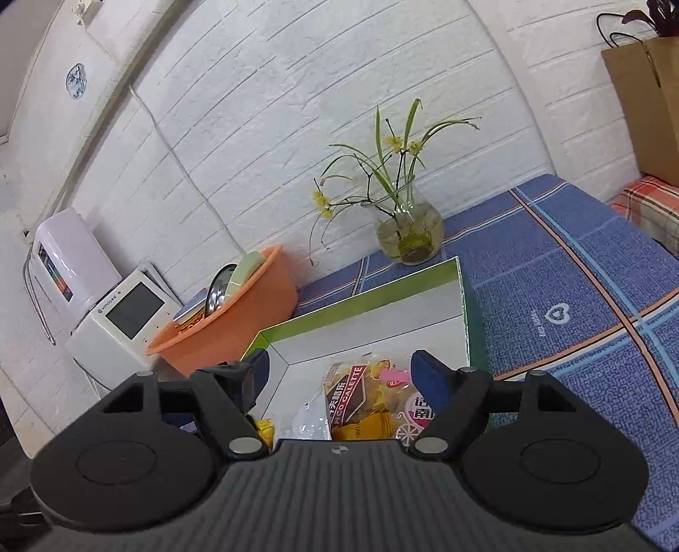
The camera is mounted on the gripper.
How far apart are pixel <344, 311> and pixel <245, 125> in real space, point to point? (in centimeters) 41.9 cm
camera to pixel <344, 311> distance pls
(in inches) 13.6 in
